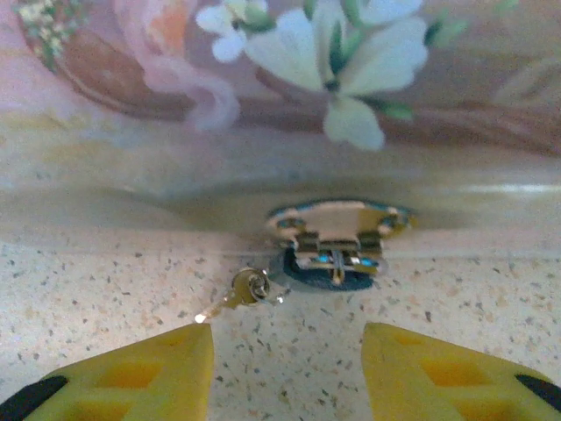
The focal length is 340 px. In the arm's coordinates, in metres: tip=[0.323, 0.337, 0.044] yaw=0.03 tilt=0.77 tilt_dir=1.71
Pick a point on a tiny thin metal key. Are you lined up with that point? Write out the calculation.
Tiny thin metal key: pixel (238, 294)
Spot straight below the gripper: (295, 336)
Gap right in the image ≈ -0.021 m
Gap up in the image ≈ 0.016 m
Image right, in the arm's axes = (cos(yaw), sin(yaw)) = (cos(0.03), sin(0.03)) = (1.000, 0.030)
Image up, in the arm's axes = (-sin(yaw), cos(yaw)) = (-0.030, 1.000)
Move = gap right * image right + gap up * image up = -0.021 * (1.000, 0.030) + 0.016 * (-0.030, 1.000) = (-0.021, 0.015) m
Target = tip + move = (0.323, 0.337) + (-0.021, 0.015) = (0.302, 0.352) m
Length of the move = sqrt((-0.021)^2 + 0.015^2) = 0.026 m
Lined up (within 0.02 m)? 0.026 >= 0.02, so no
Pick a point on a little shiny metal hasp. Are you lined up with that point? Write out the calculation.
Little shiny metal hasp: pixel (337, 226)
Spot straight below the gripper: (295, 336)
Gap right in the image ≈ 0.014 m
Gap up in the image ≈ 0.021 m
Image right, in the arm's axes = (cos(yaw), sin(yaw)) = (cos(0.03), sin(0.03)) = (1.000, 0.030)
Image up, in the arm's axes = (-sin(yaw), cos(yaw)) = (-0.030, 1.000)
Move = gap right * image right + gap up * image up = 0.014 * (1.000, 0.030) + 0.021 * (-0.030, 1.000) = (0.013, 0.021) m
Target = tip + move = (0.323, 0.337) + (0.013, 0.021) = (0.336, 0.358) m
Length of the move = sqrt(0.013^2 + 0.021^2) = 0.025 m
Lined up (within 0.02 m)? 0.025 >= 0.02, so no
